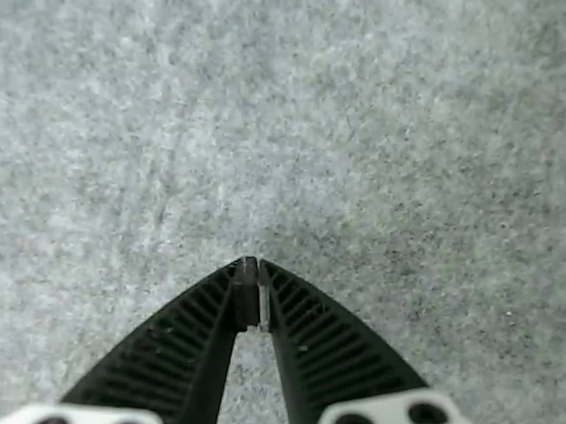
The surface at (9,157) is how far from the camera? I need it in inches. Roughly 5.2 inches from the viewpoint.
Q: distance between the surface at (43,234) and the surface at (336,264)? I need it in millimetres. About 86 millimetres.
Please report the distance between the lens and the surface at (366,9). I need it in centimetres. Its depth is about 12.1 centimetres.
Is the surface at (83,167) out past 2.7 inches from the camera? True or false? True.
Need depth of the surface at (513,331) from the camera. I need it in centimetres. The camera is 13.7 centimetres from the surface at (513,331).
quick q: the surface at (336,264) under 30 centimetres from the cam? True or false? True.
